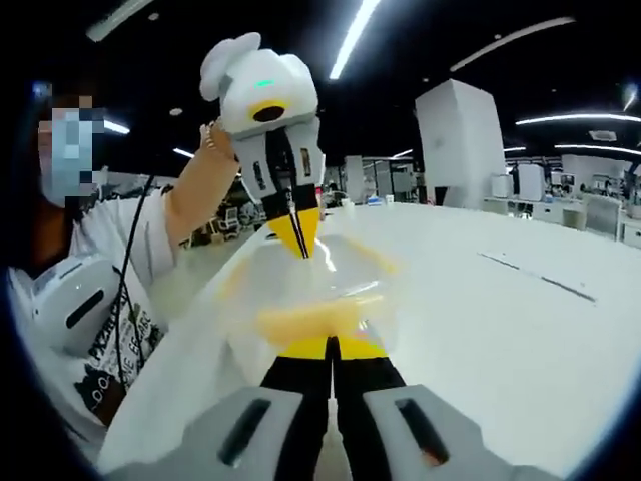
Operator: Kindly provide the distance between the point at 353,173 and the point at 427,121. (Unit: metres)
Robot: 2.89
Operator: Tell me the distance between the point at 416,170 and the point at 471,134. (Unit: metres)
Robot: 1.66
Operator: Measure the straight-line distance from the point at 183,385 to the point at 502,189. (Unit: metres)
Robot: 2.97
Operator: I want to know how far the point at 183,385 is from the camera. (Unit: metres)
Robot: 0.13
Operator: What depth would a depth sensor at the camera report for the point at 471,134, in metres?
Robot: 2.24
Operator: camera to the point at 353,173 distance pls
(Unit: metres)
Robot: 5.63
